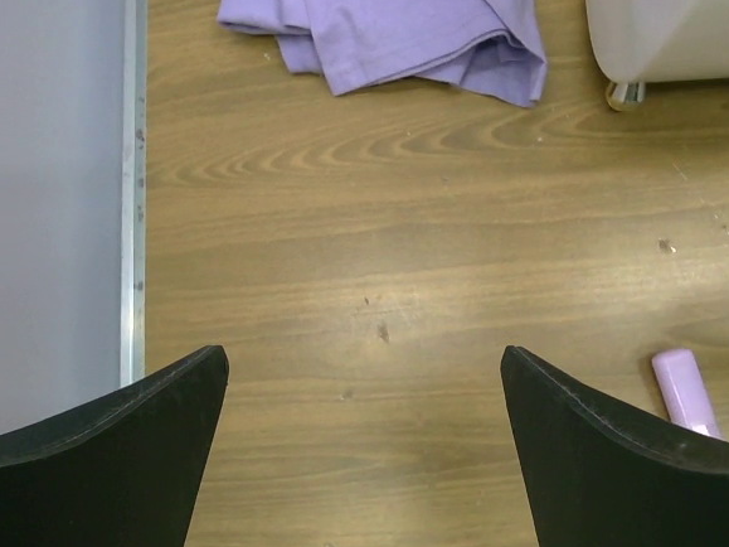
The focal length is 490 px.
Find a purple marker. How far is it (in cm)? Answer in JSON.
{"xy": [680, 382], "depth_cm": 29.2}
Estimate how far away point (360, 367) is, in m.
0.333
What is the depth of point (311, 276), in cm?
34.4
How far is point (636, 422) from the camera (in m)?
0.087
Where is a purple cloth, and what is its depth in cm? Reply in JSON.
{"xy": [471, 37], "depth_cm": 31.2}
